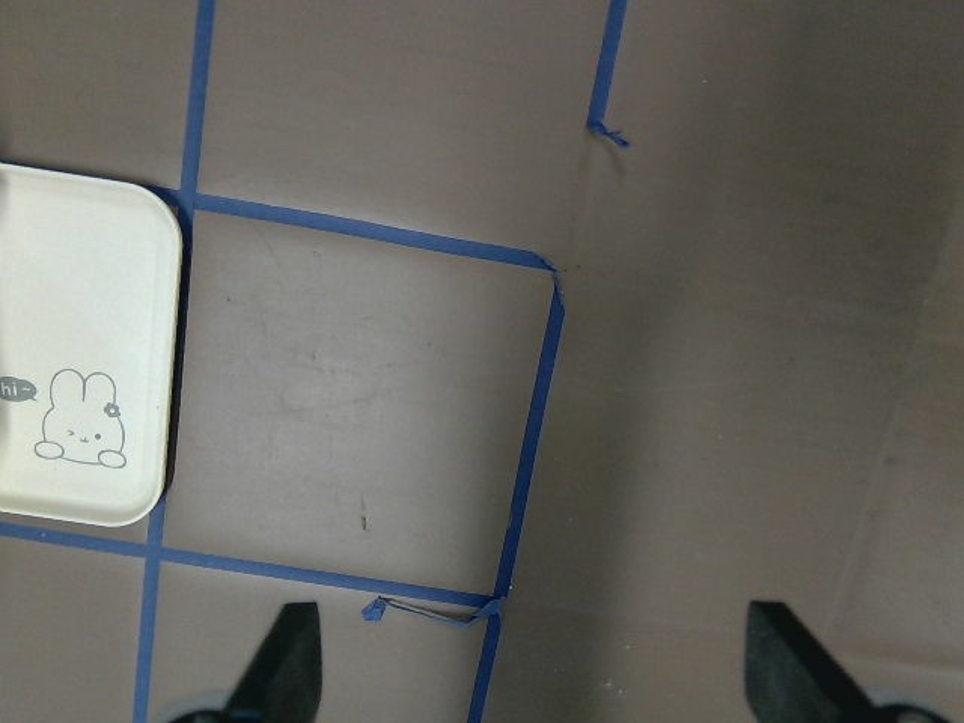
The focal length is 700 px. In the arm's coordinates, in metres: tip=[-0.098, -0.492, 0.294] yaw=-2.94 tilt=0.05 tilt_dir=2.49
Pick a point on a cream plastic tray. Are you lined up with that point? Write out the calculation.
Cream plastic tray: pixel (88, 244)
Where the gripper would land: (493, 382)
Error right in the picture ≈ -0.252 m
Error up in the picture ≈ 0.097 m
Picture right, in the arm's axes = (cos(yaw), sin(yaw)) = (cos(-2.94), sin(-2.94)) = (-0.980, -0.200)
Picture up, in the arm's axes = (-sin(yaw), cos(yaw)) = (0.200, -0.980)
Move = error right * picture right + error up * picture up = -0.252 * (-0.980, -0.200) + 0.097 * (0.200, -0.980) = (0.266, -0.045) m
Target = tip + move = (-0.098, -0.492) + (0.266, -0.045) = (0.168, -0.537) m
Distance to move = sqrt(0.266^2 + (-0.045)^2) = 0.270 m
Lined up (within 0.02 m)? 0.270 >= 0.02, so no
